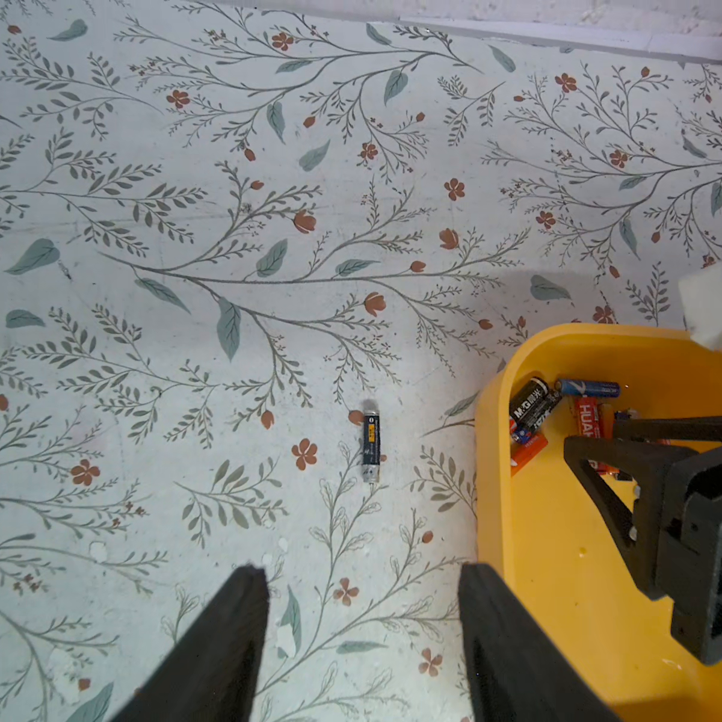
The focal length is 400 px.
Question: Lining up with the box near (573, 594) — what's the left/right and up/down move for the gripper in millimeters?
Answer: Right by 123 mm, down by 146 mm.

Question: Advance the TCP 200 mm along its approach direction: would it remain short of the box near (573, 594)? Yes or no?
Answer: No.

